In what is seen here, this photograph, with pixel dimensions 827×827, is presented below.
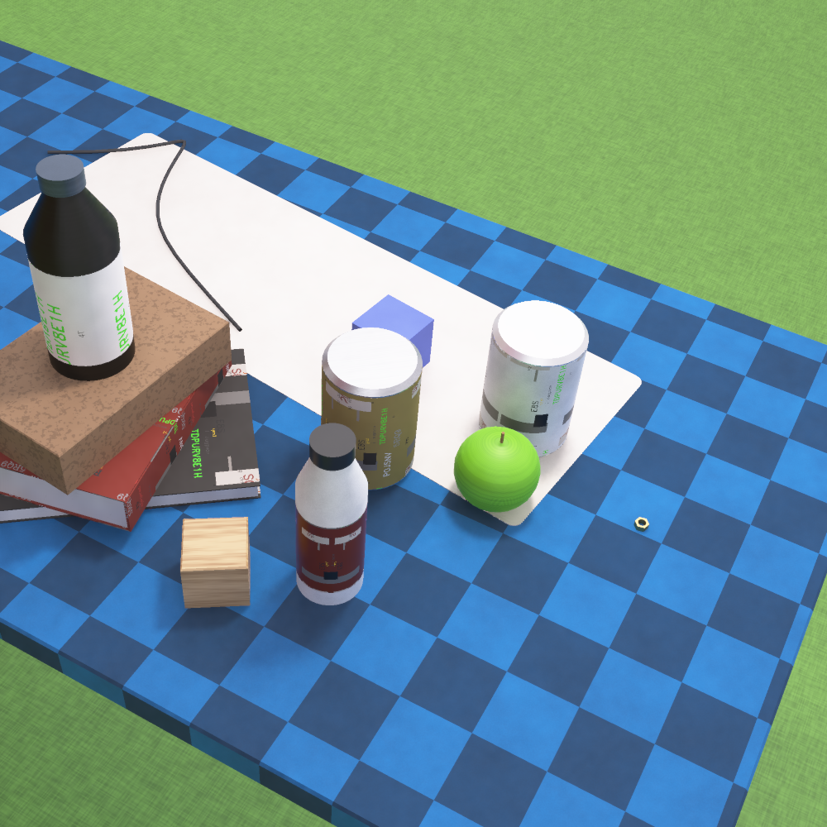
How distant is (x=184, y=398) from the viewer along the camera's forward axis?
0.907 metres

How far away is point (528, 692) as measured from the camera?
804 mm

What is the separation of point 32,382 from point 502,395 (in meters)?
0.349

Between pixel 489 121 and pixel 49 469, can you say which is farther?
pixel 489 121

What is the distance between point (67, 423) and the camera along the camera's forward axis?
32.58 inches

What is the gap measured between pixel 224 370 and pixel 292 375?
6.2 centimetres

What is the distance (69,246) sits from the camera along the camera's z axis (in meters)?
0.776

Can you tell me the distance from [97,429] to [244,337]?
0.757 ft

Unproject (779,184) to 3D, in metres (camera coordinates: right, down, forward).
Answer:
(0.803, -0.502, 2.595)

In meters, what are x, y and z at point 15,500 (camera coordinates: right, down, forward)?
(-0.294, 0.064, 0.872)

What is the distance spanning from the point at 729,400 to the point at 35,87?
818 mm

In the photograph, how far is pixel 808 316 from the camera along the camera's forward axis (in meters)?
2.284

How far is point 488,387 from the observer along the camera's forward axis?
0.928m

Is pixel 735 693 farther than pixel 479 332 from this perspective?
No

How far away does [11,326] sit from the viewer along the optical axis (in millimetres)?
1026

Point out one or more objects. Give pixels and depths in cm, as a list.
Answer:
- can [534,372]: 88.2 cm
- box [115,407]: 84.2 cm

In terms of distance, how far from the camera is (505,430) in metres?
0.894

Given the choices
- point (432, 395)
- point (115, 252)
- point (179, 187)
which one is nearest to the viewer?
point (115, 252)
